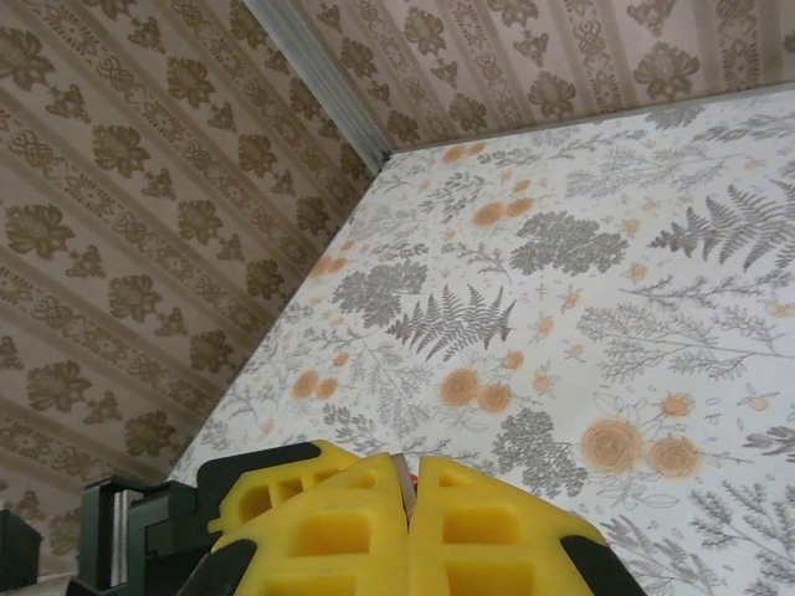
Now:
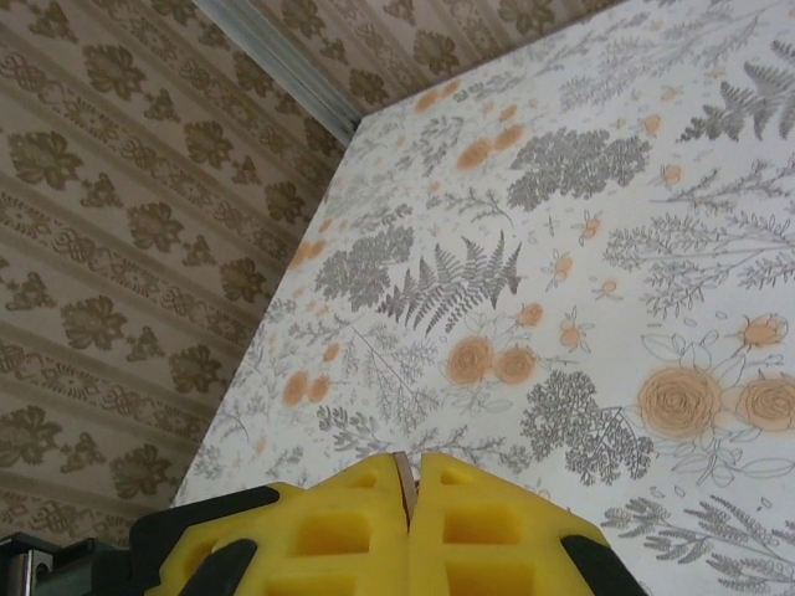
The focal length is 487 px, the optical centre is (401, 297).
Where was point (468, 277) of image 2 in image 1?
[468, 319]
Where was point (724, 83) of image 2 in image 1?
[690, 209]
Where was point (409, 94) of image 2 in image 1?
[438, 142]
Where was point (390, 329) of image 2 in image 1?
[396, 349]
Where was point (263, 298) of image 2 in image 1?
[279, 297]
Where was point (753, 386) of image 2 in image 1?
[662, 443]
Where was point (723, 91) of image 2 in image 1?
[688, 214]
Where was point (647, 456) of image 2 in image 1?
[582, 481]
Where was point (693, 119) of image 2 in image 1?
[662, 231]
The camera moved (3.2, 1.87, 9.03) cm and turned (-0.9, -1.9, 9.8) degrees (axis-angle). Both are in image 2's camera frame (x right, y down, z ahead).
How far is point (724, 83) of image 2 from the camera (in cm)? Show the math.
Match in image 1: (690, 209)
Lens distortion: small
Corrected for the turn = (690, 209) rotated by (0.9, 1.9, -9.8) degrees = (693, 149)
Shift in y = 149 − 83 = 66 px
Pixels from centre = 149 − 297 = -148 px
Depth = (focal length × move down − pixels from centre × move ahead) ÷ shift = (487 × 1.87 − (-148) × 9.03) ÷ 66 = (910.69 − (-1336.44)) ÷ 66 = 2247.13 ÷ 66 = 34.0 cm
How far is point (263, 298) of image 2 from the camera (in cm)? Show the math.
Match in image 1: (279, 297)
Lens distortion: small
Corrected for the turn = (279, 297) rotated by (0.9, 1.9, -9.8) degrees = (297, 309)
Shift in x = 297 − 263 = 34 px
Pixels from centre = 297 − 401 = -104 px
Depth = (focal length × move right − pixels from centre × move ahead) ÷ shift = (487 × 3.2 − (-104) × 9.03) ÷ 34 = (1558.4 − (-939.12)) ÷ 34 = 2497.52 ÷ 34 = 73.5 cm
